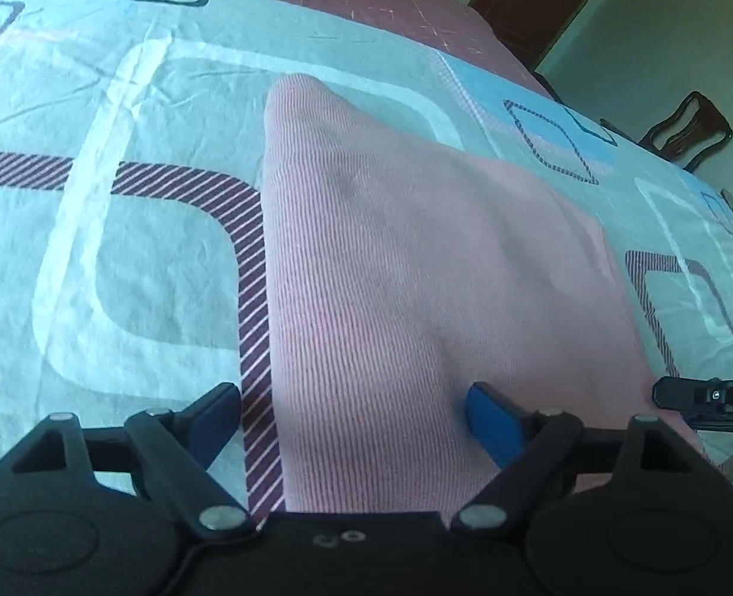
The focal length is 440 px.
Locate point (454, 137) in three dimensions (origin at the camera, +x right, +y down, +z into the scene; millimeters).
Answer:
(70, -127, 331)

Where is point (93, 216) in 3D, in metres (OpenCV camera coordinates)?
(-0.121, -0.036, 0.166)

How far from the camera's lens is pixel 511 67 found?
4.010 feet

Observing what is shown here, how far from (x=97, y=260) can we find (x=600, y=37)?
11.573 ft

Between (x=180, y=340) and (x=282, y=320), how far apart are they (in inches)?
1.61

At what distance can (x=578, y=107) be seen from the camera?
108.12 inches

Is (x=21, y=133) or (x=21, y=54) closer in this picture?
(x=21, y=133)

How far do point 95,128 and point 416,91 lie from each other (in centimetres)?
26.0

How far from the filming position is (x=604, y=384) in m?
0.198

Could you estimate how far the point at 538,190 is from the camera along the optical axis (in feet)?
0.904

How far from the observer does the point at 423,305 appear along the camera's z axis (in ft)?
0.559

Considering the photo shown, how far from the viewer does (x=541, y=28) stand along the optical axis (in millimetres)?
2699

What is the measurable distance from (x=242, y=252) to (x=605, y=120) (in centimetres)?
311.7

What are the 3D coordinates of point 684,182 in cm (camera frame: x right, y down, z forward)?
(59.9, -21.0, 65.3)

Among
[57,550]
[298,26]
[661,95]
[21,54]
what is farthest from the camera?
[661,95]

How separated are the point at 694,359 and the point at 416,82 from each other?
0.372 m

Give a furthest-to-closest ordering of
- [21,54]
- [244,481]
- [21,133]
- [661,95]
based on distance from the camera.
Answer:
[661,95] > [21,54] > [21,133] > [244,481]

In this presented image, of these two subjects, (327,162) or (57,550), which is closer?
(57,550)

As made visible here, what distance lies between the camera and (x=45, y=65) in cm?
19.5

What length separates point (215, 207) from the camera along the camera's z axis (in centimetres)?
19.8

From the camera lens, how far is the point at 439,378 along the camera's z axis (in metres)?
0.154

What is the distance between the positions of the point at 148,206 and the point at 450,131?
243 millimetres

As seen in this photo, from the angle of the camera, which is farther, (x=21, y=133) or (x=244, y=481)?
(x=21, y=133)
